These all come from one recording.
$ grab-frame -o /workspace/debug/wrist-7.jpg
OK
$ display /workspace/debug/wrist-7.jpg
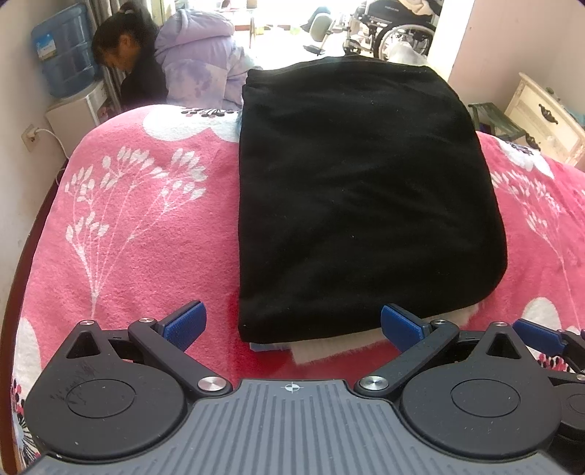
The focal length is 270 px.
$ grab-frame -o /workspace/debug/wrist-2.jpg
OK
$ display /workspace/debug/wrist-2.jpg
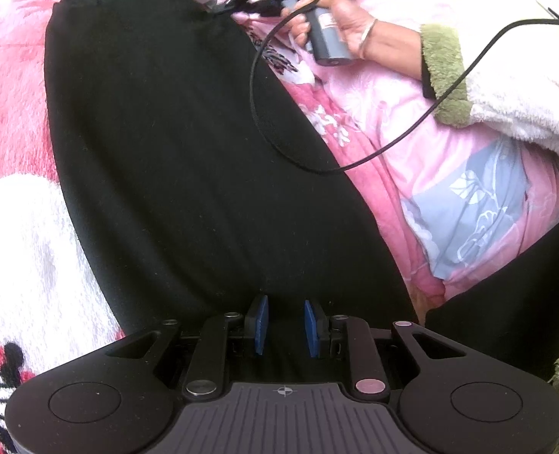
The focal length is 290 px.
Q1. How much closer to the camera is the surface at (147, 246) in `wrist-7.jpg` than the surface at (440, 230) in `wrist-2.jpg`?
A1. 89 mm.

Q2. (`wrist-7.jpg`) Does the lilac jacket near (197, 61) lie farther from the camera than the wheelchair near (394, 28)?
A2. No.

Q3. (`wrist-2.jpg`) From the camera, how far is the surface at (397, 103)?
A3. Approximately 309 mm.

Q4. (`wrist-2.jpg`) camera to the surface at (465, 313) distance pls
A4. Approximately 268 mm.

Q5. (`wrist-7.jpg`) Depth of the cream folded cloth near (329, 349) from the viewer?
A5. Approximately 175 mm.

